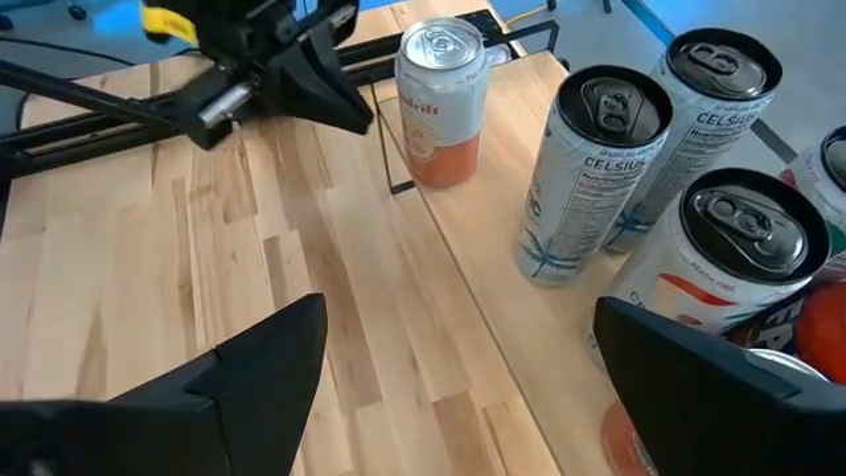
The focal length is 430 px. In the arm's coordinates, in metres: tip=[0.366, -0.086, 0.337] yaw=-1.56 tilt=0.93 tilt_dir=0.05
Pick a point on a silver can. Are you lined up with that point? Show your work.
Silver can: at (610, 118)
Where the gripper would land if lowered vertically: (460, 457)
Error right in the image ≈ 0.071 m
Error up in the image ≈ 0.114 m
Image right, in the arm's axes = (cos(yaw), sin(yaw)) = (cos(-1.56), sin(-1.56)) = (0.011, -1.000)
Image up, in the arm's axes = (-sin(yaw), cos(yaw)) = (1.000, 0.011)
Move = error right × image right + error up × image up = 0.071 × (0.011, -1.000) + 0.114 × (1.000, 0.011) = (0.115, -0.070) m
Goal = tip + move = (0.366, -0.086) + (0.115, -0.070) = (0.481, -0.156) m
Length of the move = √(0.115² + (-0.070)²) = 0.135 m
Lined up (within 0.02 m)? 0.135 ≥ 0.02, so no
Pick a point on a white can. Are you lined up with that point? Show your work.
White can: at (732, 251)
Where the gripper would land if lowered vertically: (460, 457)
Error right in the image ≈ 0.103 m
Error up in the image ≈ 0.043 m
Image right, in the arm's axes = (cos(yaw), sin(yaw)) = (cos(-1.56), sin(-1.56)) = (0.011, -1.000)
Image up, in the arm's axes = (-sin(yaw), cos(yaw)) = (1.000, 0.011)
Move = error right × image right + error up × image up = 0.103 × (0.011, -1.000) + 0.043 × (1.000, 0.011) = (0.044, -0.103) m
Goal = tip + move = (0.366, -0.086) + (0.044, -0.103) = (0.410, -0.189) m
Length of the move = √(0.044² + (-0.103)²) = 0.112 m
Lined up (within 0.02 m)? 0.112 ≥ 0.02, so no
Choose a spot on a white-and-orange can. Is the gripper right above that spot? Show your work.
White-and-orange can: at (442, 58)
Where the gripper would land if lowered vertically: (460, 457)
Error right in the image ≈ -0.009 m
Error up in the image ≈ 0.210 m
Image right, in the arm's axes = (cos(yaw), sin(yaw)) = (cos(-1.56), sin(-1.56)) = (0.011, -1.000)
Image up, in the arm's axes = (-sin(yaw), cos(yaw)) = (1.000, 0.011)
Move = error right × image right + error up × image up = -0.009 × (0.011, -1.000) + 0.210 × (1.000, 0.011) = (0.210, 0.011) m
Goal = tip + move = (0.366, -0.086) + (0.210, 0.011) = (0.576, -0.075) m
Length of the move = √(0.210² + 0.011²) = 0.210 m
Lined up (within 0.02 m)? 0.210 ≥ 0.02, so no
